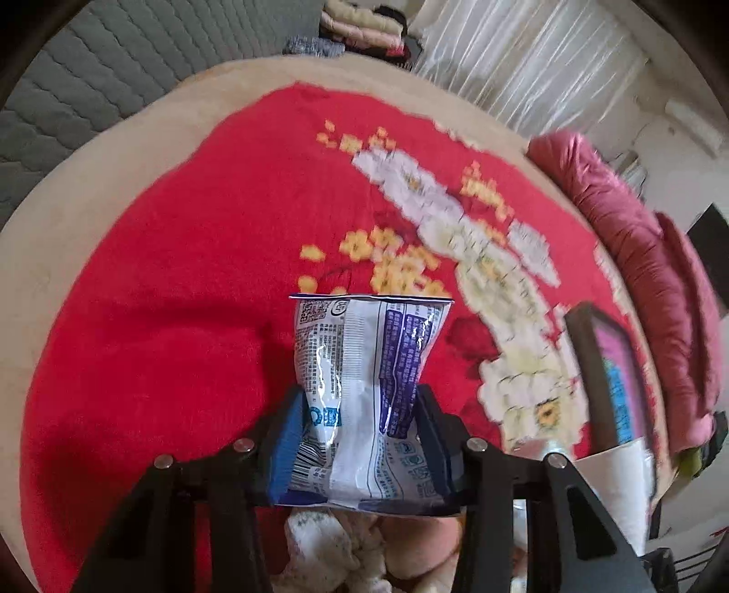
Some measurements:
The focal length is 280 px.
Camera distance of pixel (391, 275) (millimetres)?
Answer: The distance from the camera to pixel (391, 275) is 201 mm.
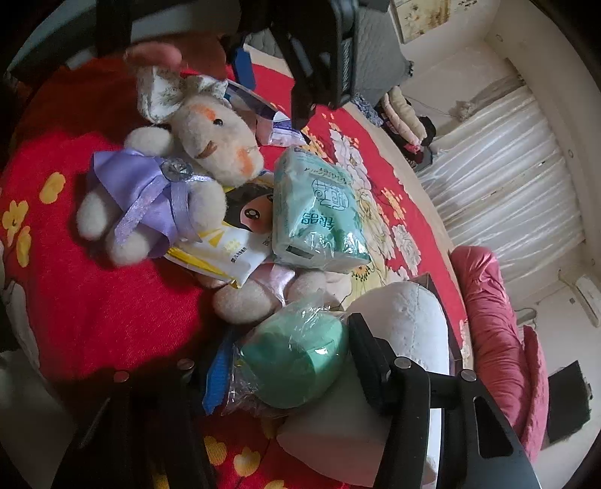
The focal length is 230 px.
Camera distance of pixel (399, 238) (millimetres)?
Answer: The distance from the camera to pixel (399, 238) is 400 mm.
